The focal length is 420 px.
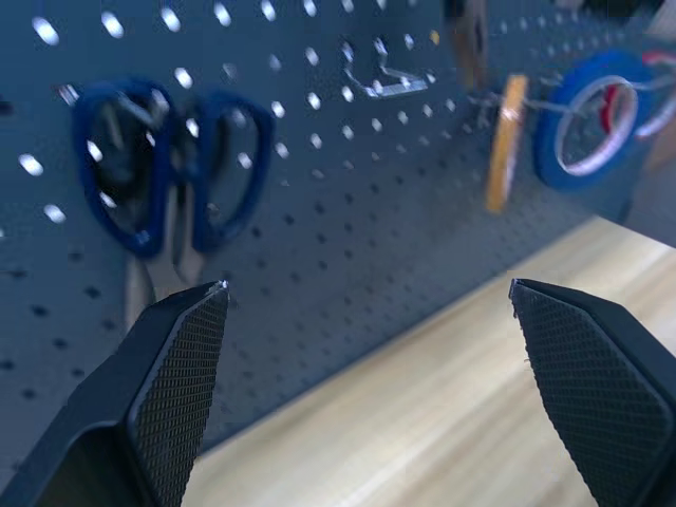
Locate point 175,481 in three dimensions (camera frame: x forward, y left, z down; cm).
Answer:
(7.0, 2.7, 3.8)

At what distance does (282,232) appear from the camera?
256mm

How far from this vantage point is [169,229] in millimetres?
195

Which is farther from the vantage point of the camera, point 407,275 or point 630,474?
point 407,275

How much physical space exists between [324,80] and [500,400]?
12.02 inches

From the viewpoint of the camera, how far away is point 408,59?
24.6 cm

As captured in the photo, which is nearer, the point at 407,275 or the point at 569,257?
the point at 407,275

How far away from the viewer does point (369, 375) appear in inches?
15.26

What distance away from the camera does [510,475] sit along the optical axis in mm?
315

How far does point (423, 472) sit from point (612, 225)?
476mm

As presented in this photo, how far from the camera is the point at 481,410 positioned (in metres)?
0.359

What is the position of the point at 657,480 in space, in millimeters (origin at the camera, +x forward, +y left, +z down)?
(62, -48, 34)

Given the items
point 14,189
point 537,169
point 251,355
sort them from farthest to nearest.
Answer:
point 537,169 → point 251,355 → point 14,189

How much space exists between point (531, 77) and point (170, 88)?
285 millimetres

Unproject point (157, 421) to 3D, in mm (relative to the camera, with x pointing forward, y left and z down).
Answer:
(64, 28, 26)

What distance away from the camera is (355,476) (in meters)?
0.314

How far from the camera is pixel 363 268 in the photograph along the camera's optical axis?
0.326 meters

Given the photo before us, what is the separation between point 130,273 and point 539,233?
0.462 meters

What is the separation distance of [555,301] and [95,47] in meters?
0.179

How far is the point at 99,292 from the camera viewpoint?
0.679ft

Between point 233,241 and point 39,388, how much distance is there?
129mm

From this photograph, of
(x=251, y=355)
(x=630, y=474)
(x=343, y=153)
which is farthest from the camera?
(x=251, y=355)

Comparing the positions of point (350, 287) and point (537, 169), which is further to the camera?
point (537, 169)
